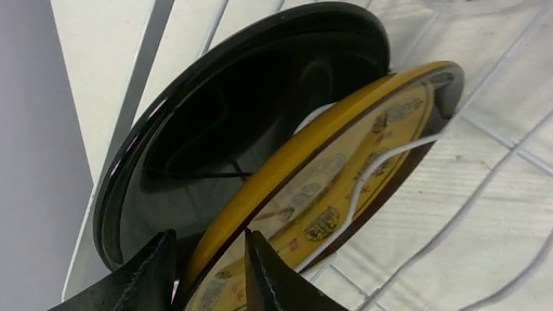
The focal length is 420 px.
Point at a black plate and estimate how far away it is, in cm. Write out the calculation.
Pixel: (287, 67)
Opposite edges: (97, 247), (355, 6)
Apparent size = √((355 - 97)² + (247 - 6)²) = 353 px
True size ≈ 12.3 cm
Depth = focal length · true size / apparent size = 420 · 12.3 / 353 = 14.6 cm
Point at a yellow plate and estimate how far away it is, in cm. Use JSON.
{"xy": [294, 201], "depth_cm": 17.8}
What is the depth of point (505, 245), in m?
0.21
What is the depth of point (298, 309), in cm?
7.8
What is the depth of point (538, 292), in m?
0.21
